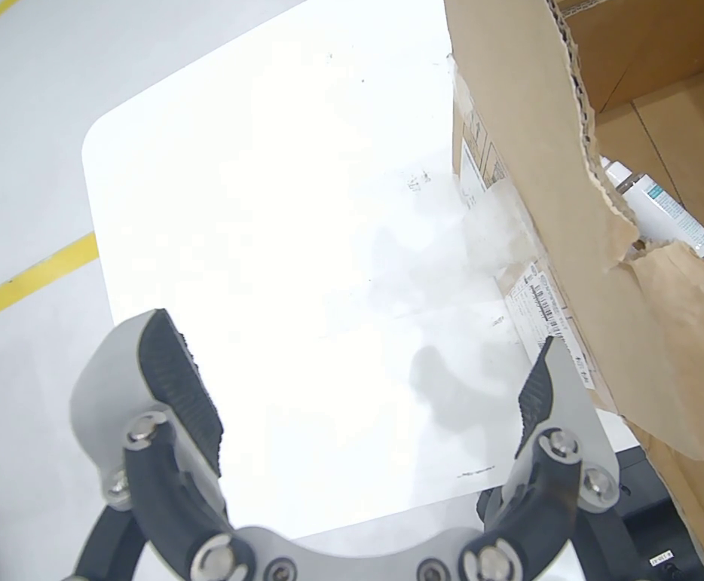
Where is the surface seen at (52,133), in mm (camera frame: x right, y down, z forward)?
(-1148, -603, 1384)

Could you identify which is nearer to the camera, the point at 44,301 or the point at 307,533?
the point at 307,533

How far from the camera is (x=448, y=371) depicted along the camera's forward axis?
349 mm

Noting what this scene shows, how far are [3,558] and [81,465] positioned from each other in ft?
1.78

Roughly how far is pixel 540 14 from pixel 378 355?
0.30 meters

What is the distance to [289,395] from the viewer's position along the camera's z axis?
382 millimetres

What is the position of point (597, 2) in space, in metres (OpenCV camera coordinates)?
(0.151, -0.179, 0.218)

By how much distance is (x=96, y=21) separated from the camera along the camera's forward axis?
1.43m

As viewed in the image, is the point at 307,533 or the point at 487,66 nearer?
the point at 487,66

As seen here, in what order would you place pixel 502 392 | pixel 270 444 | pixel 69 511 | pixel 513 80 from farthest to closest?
pixel 69 511
pixel 270 444
pixel 502 392
pixel 513 80

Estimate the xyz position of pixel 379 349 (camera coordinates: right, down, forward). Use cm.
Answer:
(2.8, 6.1, 36.8)

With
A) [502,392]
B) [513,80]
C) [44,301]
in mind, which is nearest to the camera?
[513,80]

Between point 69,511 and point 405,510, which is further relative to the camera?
point 69,511

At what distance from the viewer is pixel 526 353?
335 millimetres

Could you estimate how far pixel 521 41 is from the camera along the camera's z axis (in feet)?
0.39

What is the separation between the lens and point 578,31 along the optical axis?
9.34 inches

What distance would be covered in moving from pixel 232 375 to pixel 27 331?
1.34m

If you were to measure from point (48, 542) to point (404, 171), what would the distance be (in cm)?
162.9

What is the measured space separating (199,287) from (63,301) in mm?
1155

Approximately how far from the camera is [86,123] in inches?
53.07

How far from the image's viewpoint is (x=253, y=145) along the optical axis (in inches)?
17.35

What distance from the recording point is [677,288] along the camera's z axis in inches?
3.71

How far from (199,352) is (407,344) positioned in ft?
0.79
